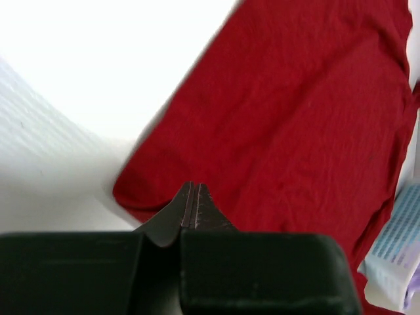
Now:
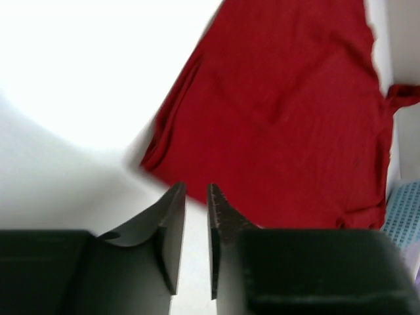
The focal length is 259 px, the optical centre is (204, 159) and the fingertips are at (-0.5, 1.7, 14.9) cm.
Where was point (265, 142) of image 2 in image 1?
[282, 126]
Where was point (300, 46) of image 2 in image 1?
[331, 28]
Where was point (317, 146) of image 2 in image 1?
[333, 134]
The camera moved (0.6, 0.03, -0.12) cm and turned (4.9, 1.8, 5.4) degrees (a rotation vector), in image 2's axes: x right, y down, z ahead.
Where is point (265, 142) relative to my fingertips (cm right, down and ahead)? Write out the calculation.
Same point in image 1: (282, 126)
Lens distortion: small
With the camera's turn undone = (282, 126) rotated by (-4.9, -1.8, -5.4) degrees = (270, 142)
Disparity in x = 270 - 265 = 5 px, too small to triangulate
Estimated depth: about 27.3 cm
Right of the camera = (x - centre x) * depth / focal length = (265 - 204) * 27.3 / 259 = 6.4 cm
Down from the camera = (y - centre y) * depth / focal length = (142 - 159) * 27.3 / 259 = -1.8 cm
From the fingertips = (right, down, depth) - fingertips = (6.4, -1.8, 27.3) - (-0.5, 1.7, 14.9) = (6.9, -3.5, 12.4) cm
Between the fingers? no
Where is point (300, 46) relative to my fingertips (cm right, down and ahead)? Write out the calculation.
Same point in image 1: (331, 28)
Lens distortion: small
With the camera's turn undone = (331, 28) rotated by (-4.9, -1.8, -5.4) degrees = (305, 46)
Disparity in x = 305 - 300 = 5 px, too small to triangulate
Estimated depth: about 29.1 cm
Right of the camera: about 10.8 cm
Down from the camera: about -12.9 cm
From the fingertips = (right, down, depth) - fingertips = (10.8, -12.9, 29.1) - (-0.5, 1.7, 14.9) = (11.3, -14.6, 14.2) cm
Between the fingers? no
